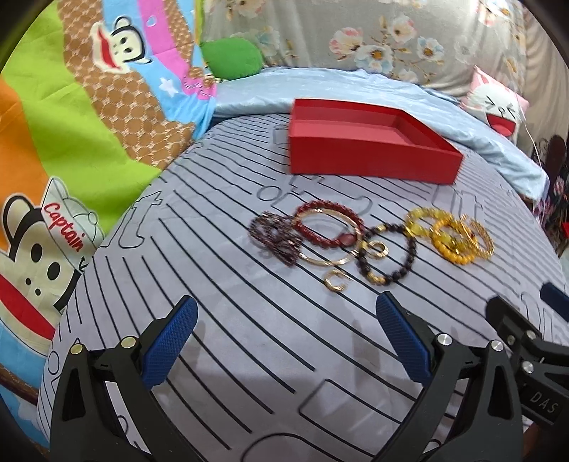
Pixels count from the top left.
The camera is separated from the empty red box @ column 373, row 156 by 9.1 inches.
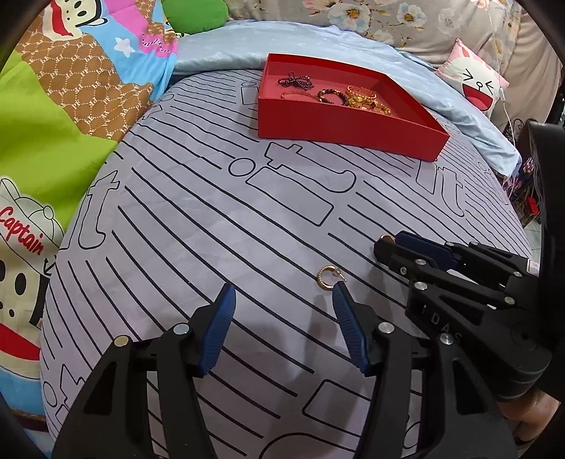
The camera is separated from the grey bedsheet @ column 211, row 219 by 6.4 inches.
